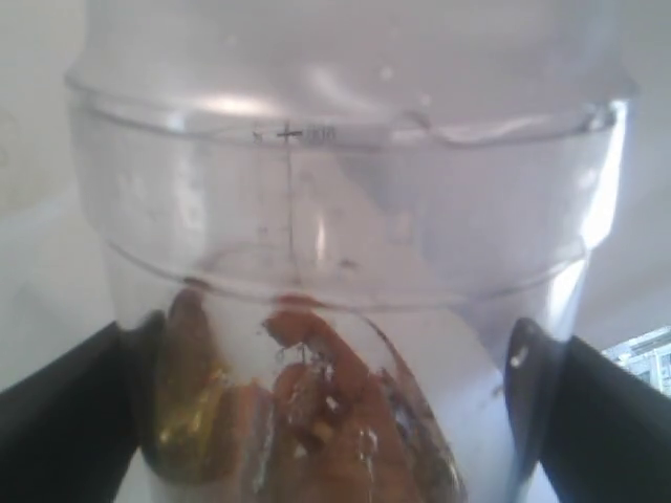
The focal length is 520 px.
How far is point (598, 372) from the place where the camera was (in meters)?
0.092

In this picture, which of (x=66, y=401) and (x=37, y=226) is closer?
(x=66, y=401)

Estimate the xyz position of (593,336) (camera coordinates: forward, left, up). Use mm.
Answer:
(541, -269, -112)

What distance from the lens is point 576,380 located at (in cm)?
9.2

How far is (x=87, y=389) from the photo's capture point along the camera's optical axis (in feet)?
0.280

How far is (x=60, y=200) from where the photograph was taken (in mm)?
311

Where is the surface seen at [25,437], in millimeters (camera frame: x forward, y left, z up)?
(69, 41, -28)

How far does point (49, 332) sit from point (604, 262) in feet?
1.513

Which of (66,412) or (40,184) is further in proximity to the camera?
(40,184)

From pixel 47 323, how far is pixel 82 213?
7.3 cm

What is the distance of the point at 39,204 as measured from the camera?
0.303 m

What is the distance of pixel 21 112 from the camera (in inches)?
12.94

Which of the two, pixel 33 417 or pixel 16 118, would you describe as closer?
pixel 33 417

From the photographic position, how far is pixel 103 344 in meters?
0.100

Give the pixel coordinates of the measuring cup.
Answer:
[345, 242]

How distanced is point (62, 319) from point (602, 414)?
274mm

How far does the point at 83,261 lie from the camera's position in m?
0.304

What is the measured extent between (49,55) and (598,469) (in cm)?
38.5
